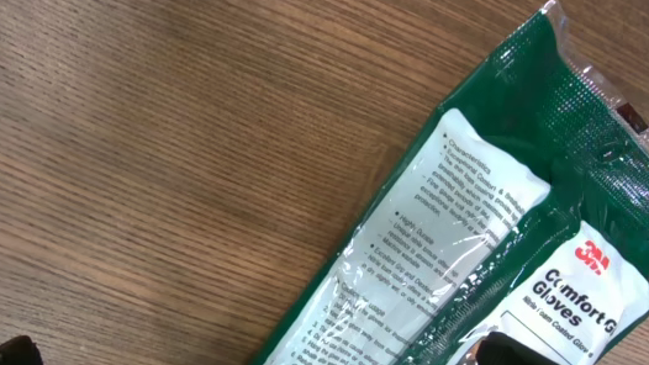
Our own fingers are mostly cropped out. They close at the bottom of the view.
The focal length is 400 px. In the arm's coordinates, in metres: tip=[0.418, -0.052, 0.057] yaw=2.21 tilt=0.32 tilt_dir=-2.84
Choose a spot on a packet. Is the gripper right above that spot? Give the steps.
Packet: pixel (467, 233)
Spot straight below the gripper: (248, 274)
Error right in the picture ≈ 0.084 m
Error up in the picture ≈ 0.019 m
Picture right, in the arm's axes = (cos(yaw), sin(yaw)) = (cos(2.21), sin(2.21)) = (-0.597, 0.803)
Picture up, in the arm's axes = (-sin(yaw), cos(yaw)) = (-0.803, -0.597)
Move = error right · picture right + error up · picture up = 0.084 · (-0.597, 0.803) + 0.019 · (-0.803, -0.597) = (-0.065, 0.056) m
Goal = tip + move = (0.418, -0.052) + (-0.065, 0.056) = (0.353, 0.004) m
Distance to move = √((-0.065)² + 0.056²) = 0.086 m
Lined up (within 0.02 m)? 0.086 ≥ 0.02, so no
